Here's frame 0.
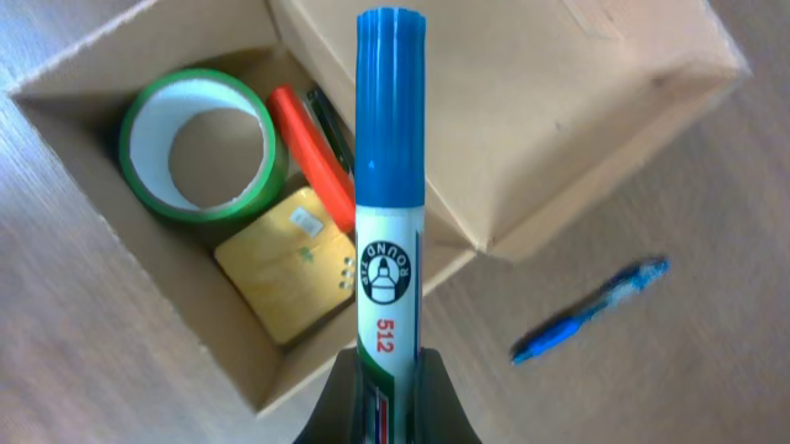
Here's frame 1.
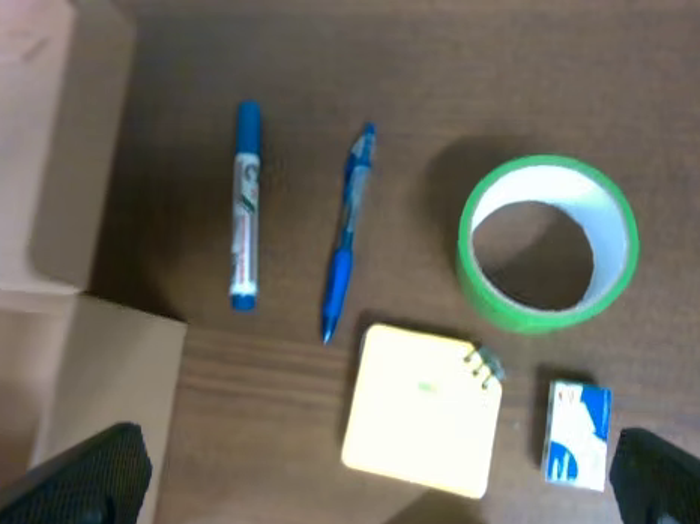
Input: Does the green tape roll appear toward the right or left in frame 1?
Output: right
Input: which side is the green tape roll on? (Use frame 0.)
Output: left
